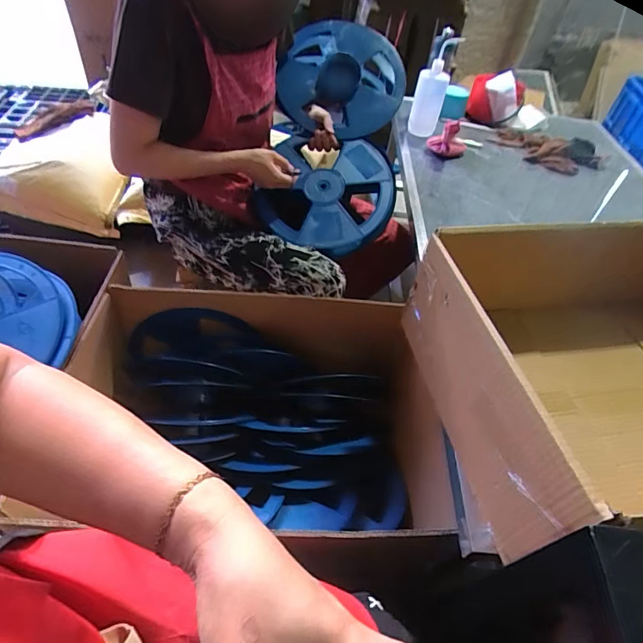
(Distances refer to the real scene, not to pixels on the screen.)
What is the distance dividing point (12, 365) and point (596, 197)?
146.8cm

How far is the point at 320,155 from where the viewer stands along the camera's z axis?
1.227m

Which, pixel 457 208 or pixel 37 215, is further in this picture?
pixel 37 215

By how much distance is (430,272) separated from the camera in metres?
0.637

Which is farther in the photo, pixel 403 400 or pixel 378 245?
pixel 378 245

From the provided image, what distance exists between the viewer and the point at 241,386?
85.7 centimetres

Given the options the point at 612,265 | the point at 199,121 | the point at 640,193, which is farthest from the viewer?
the point at 640,193

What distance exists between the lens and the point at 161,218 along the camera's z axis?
1.004 metres

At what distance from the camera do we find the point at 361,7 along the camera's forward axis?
214.6cm

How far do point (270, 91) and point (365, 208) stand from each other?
368mm

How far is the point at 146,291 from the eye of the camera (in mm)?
842

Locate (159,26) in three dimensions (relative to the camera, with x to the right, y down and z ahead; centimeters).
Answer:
(-27.6, -50.2, 71.4)

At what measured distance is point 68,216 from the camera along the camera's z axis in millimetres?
1356

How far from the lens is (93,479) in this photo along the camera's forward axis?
0.248 metres

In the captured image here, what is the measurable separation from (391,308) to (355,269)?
0.332 meters

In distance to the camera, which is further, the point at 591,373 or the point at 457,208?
the point at 457,208

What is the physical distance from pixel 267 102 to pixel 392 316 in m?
0.569

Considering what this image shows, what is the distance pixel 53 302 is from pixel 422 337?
26.12 inches

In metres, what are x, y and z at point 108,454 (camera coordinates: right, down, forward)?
(-0.127, 0.080, 0.250)

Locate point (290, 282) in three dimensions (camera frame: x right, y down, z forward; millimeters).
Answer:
(-65, -84, 890)

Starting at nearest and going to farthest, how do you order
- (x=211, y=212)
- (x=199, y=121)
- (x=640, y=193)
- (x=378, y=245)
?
1. (x=199, y=121)
2. (x=211, y=212)
3. (x=378, y=245)
4. (x=640, y=193)

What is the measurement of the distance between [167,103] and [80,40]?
158.2cm

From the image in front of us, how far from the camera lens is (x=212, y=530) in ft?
0.697
